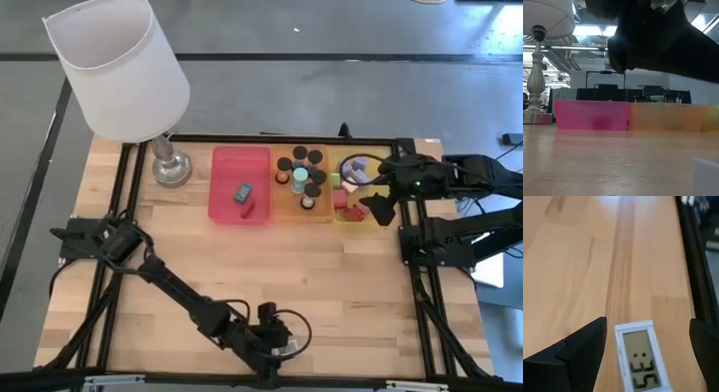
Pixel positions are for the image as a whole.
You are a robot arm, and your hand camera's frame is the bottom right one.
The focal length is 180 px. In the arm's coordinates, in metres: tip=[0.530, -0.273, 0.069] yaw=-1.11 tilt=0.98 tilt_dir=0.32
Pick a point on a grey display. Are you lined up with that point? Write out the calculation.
Grey display: at (639, 358)
Spot straight below the gripper: (632, 349)
Error right in the image: about 0.006 m
Error up in the image: about -0.008 m
Image right, in the arm's axes = (cos(yaw), sin(yaw)) = (cos(-1.11), sin(-1.11)) = (0.445, -0.896)
Image up, in the arm's axes = (-sin(yaw), cos(yaw)) = (0.896, 0.445)
Move = error right * image right + error up * image up = 0.006 * (0.445, -0.896) + (-0.008) * (0.896, 0.445) = (-0.004, -0.009) m
Goal = tip + move = (0.530, -0.273) + (-0.004, -0.009) = (0.526, -0.282) m
Distance to move = sqrt((-0.004)^2 + (-0.009)^2) = 0.010 m
Lined up (within 0.02 m)? 0.010 < 0.02, so yes
